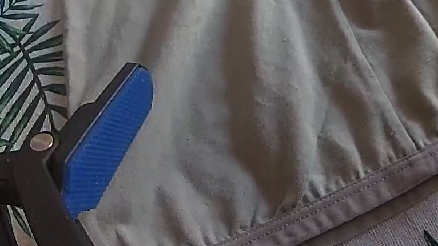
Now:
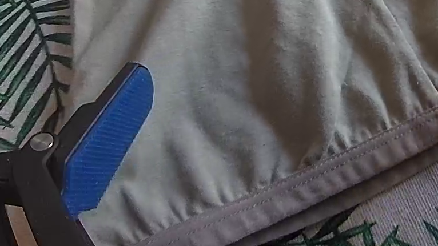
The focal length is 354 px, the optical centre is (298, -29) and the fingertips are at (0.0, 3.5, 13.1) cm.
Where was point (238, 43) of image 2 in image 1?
[220, 96]
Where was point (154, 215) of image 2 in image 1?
out of view
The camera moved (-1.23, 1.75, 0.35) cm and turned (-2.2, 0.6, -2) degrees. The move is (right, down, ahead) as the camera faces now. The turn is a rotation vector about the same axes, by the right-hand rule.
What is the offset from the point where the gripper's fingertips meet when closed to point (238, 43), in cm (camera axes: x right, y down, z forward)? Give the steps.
In image 1: (220, 96)
Lens distortion: too large to triangulate
Depth: about 13.7 cm
Right of the camera = (x - centre x) * depth / focal length = (238 - 298) * 13.7 / 354 = -2.3 cm
Down from the camera = (y - centre y) * depth / focal length = (43 - (-29)) * 13.7 / 354 = 2.8 cm
Offset = (right, down, depth) - fingertips = (-2.3, 2.8, 13.7) - (0.0, 3.5, 13.1) = (-2.3, -0.7, 0.6) cm
Would the fingertips close on that exact spot? maybe
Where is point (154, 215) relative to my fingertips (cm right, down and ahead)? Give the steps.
In image 1: out of view, so can't triangulate
Depth: about 8.5 cm
Right of the camera: about -4.5 cm
Down from the camera: about 7.7 cm
Offset = (right, down, depth) - fingertips = (-4.5, 7.7, 8.5) - (0.0, 3.5, 13.1) = (-4.5, 4.2, -4.6) cm
Would the fingertips close on that exact spot? no
